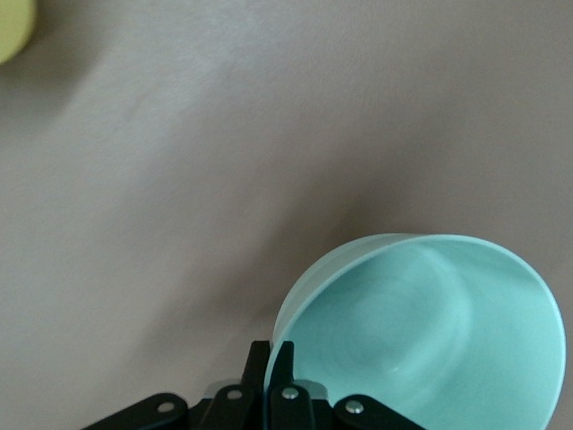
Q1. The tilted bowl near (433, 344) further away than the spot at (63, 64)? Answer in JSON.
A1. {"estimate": true}

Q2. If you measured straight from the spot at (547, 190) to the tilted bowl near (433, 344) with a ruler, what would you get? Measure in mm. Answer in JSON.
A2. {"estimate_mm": 98}

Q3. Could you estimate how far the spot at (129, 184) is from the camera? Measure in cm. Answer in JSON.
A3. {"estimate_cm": 17.2}

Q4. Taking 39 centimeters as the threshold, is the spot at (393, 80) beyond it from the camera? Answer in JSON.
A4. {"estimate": false}

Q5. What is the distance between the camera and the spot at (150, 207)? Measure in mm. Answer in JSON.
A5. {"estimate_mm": 175}

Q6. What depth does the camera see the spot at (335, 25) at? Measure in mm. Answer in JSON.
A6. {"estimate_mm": 163}

